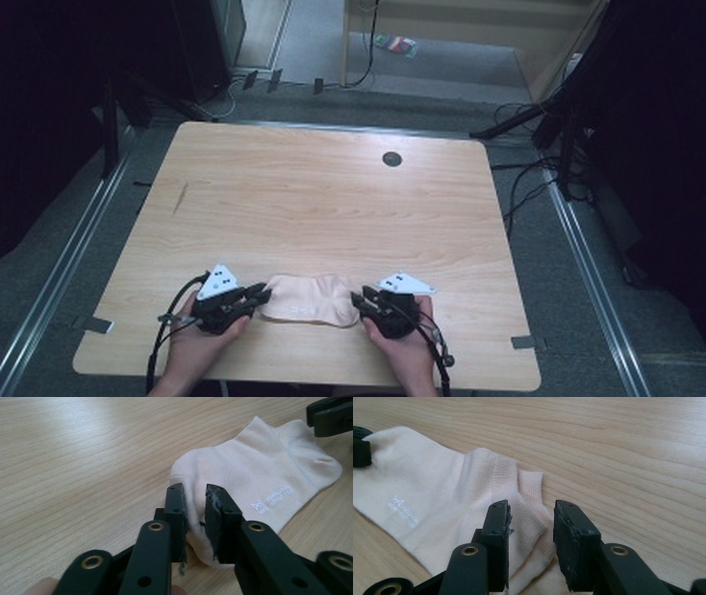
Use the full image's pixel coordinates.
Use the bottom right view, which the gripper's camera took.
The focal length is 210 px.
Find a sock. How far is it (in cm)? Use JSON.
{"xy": [437, 502], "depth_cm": 15.1}
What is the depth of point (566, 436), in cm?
17.0
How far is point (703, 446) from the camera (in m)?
0.14
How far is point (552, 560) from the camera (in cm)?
10.0
